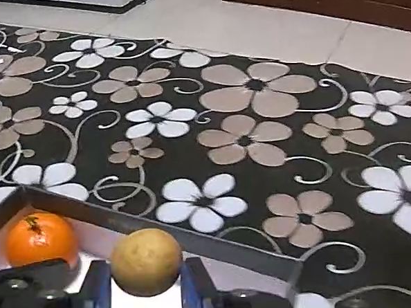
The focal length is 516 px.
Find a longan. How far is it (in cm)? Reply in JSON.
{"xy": [146, 262], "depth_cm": 13.2}
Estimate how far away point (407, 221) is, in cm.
29.9
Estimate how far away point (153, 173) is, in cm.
37.8
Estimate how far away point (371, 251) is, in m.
0.28
